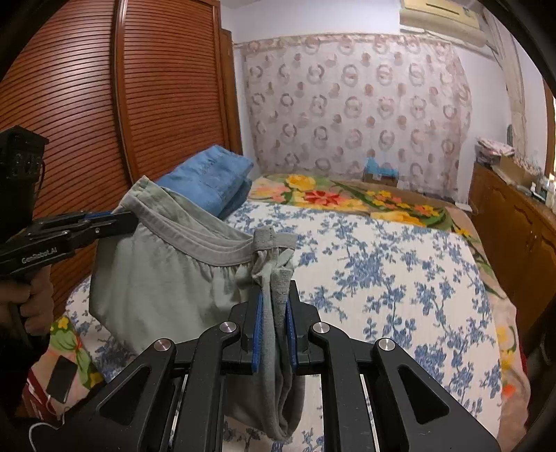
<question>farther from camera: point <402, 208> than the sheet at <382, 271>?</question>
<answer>Yes</answer>
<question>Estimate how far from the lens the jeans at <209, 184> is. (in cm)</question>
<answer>40.3</answer>
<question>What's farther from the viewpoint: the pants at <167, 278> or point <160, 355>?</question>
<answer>pants at <167, 278></answer>
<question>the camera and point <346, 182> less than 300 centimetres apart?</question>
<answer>Yes</answer>
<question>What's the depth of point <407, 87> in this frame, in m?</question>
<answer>1.288</answer>
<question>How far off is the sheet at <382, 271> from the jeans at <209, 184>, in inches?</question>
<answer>13.6</answer>
